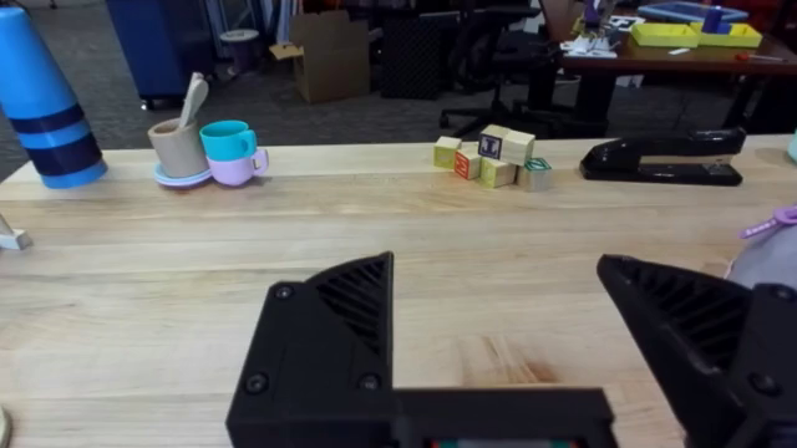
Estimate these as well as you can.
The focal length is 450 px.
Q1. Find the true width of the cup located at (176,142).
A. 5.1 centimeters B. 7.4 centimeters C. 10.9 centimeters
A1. A. 5.1 centimeters

